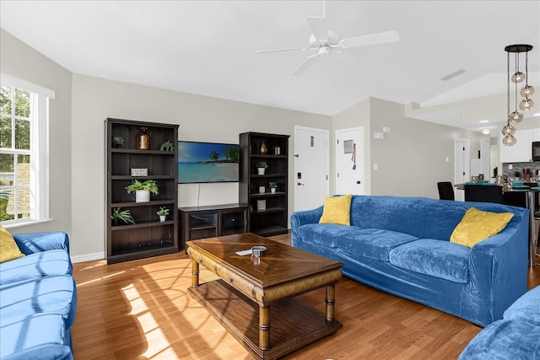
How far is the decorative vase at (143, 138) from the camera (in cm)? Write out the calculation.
Endpoints: (143, 126), (143, 149)
True size ≈ 32.0 cm
Size in the image = 149 - 126 = 23 px
Focal length ≈ 300 px
Distance from the camera = focal length × true size / size in the image = 300 × 32.0 / 23 = 417.4 cm
